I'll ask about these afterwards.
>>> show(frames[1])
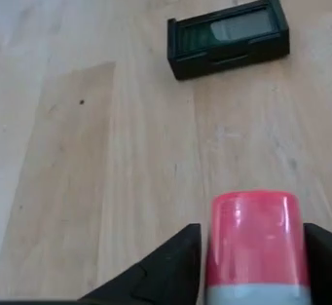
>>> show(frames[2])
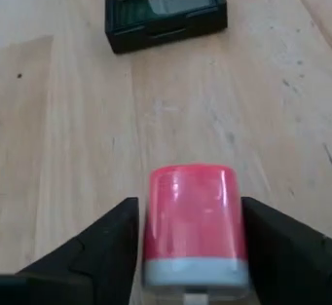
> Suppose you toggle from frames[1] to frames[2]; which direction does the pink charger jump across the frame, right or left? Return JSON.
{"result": "left"}
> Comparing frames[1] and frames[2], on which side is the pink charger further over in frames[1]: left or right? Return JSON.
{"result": "right"}
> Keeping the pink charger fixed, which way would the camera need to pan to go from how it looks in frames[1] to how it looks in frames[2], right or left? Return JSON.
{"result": "right"}
